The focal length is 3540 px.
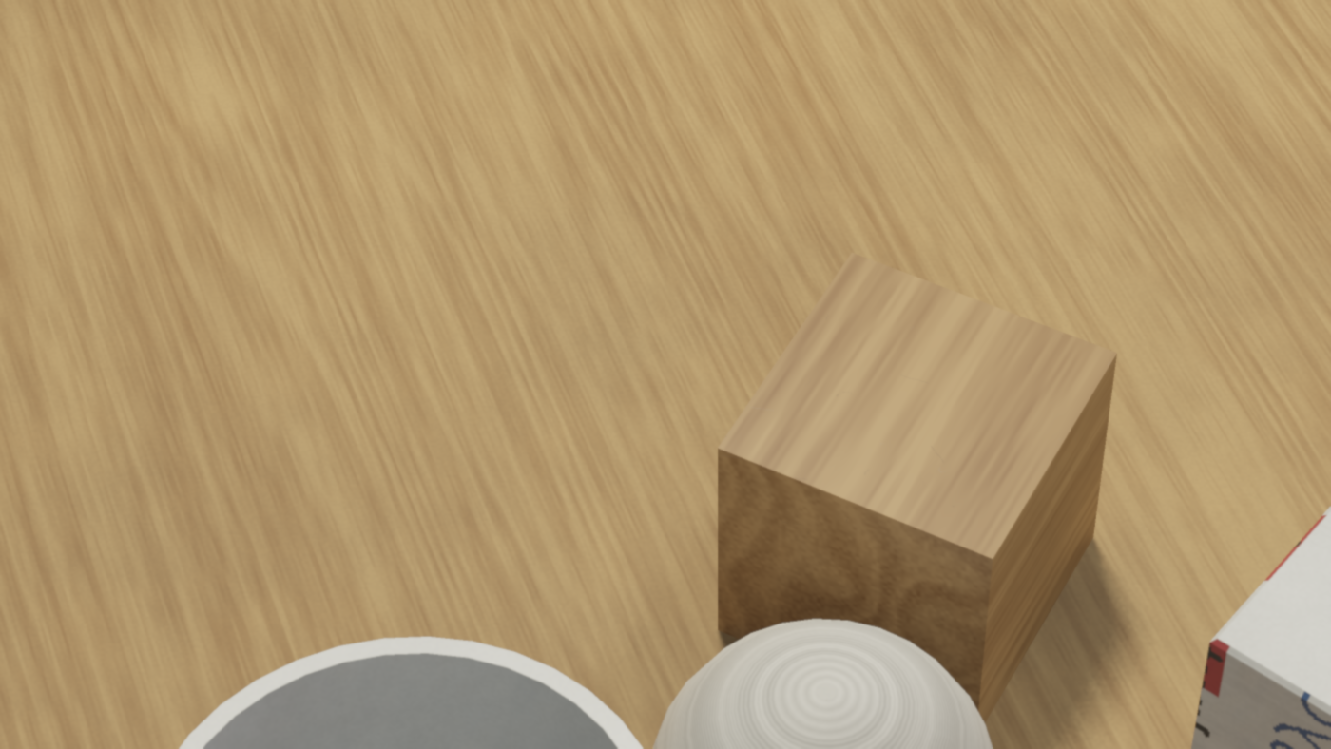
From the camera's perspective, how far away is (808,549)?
0.594 meters

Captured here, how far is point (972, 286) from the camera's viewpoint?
26.68 inches

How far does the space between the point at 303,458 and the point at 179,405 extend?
0.090 feet

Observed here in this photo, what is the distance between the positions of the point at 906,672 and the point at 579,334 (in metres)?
0.141

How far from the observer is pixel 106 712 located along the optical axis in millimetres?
614

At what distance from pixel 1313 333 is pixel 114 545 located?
22.7cm

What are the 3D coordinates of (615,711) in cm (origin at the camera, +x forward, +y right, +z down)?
(61.3, -0.9, 5.8)

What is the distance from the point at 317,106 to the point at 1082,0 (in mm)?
159

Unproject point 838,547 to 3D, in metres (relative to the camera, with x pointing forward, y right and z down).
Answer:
(0.589, 0.029, 0.029)

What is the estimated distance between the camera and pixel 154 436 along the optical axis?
25.79 inches

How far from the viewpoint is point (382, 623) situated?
0.626 m

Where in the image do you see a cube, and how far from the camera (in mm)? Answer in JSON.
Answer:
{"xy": [915, 474], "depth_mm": 582}

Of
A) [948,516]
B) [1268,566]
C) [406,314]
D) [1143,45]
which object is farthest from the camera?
[1143,45]

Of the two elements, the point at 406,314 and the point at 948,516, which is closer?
the point at 948,516

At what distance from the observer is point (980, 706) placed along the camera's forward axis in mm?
602

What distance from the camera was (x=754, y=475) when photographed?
58.7 centimetres

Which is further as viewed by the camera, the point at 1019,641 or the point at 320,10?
the point at 320,10

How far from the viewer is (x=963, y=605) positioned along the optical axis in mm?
583
